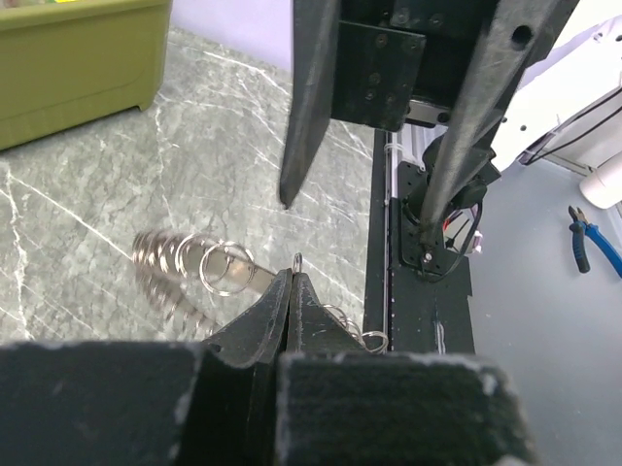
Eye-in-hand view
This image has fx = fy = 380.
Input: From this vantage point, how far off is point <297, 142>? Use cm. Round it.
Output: around 15 cm
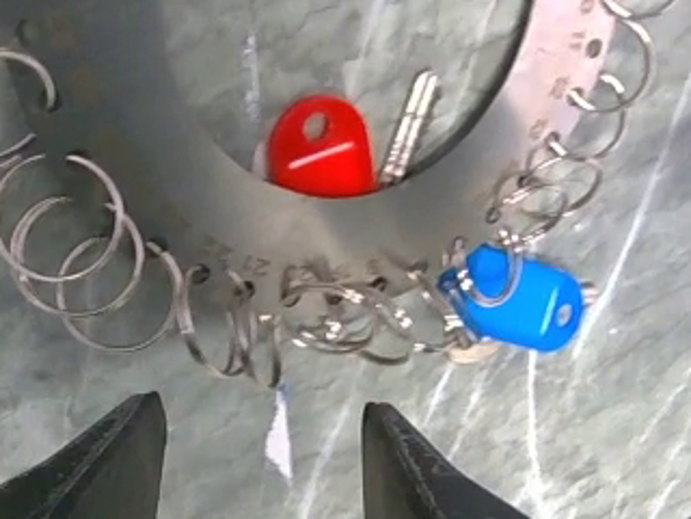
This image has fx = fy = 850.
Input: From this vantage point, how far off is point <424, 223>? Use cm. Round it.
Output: around 20 cm
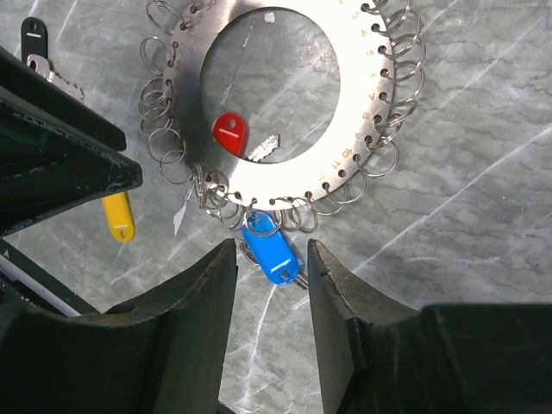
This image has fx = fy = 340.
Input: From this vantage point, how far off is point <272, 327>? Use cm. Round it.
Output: around 23 cm
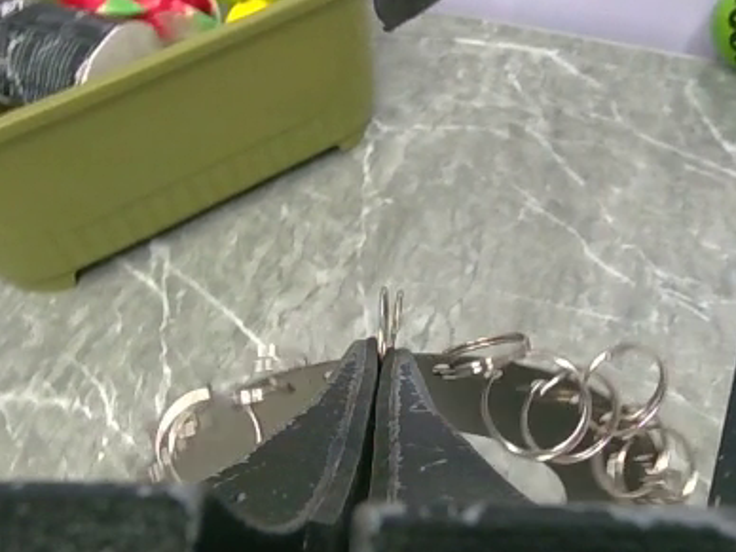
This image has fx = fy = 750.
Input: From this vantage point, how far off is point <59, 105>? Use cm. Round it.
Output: around 45 cm
